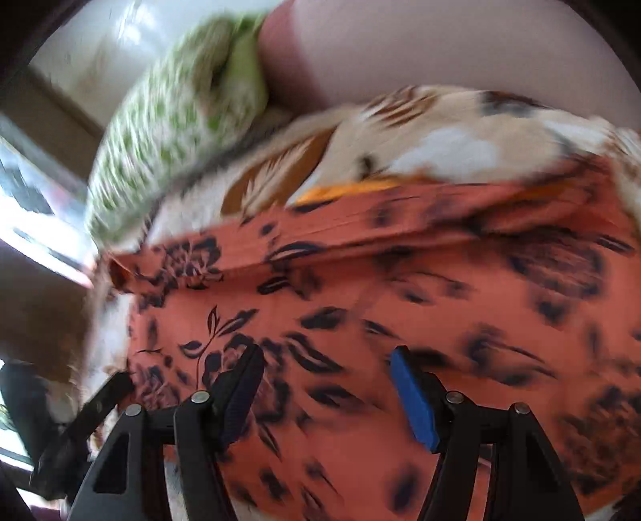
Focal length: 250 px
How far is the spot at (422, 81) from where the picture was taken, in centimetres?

In camera coordinates, the spot at (422, 81) has a depth of 24.3 centimetres.

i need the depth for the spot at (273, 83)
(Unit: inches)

The estimated depth of the spot at (273, 83) from the camera is 12.7 inches.

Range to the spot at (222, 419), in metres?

The distance from the camera to the spot at (222, 419) is 0.064 metres.

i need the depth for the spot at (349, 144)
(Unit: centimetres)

The range from the camera to the spot at (349, 144) is 24.4 centimetres.

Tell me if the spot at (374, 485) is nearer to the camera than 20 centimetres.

yes

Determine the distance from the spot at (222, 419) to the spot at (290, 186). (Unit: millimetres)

The distance of the spot at (222, 419) from the spot at (290, 186) is about 239 millimetres.

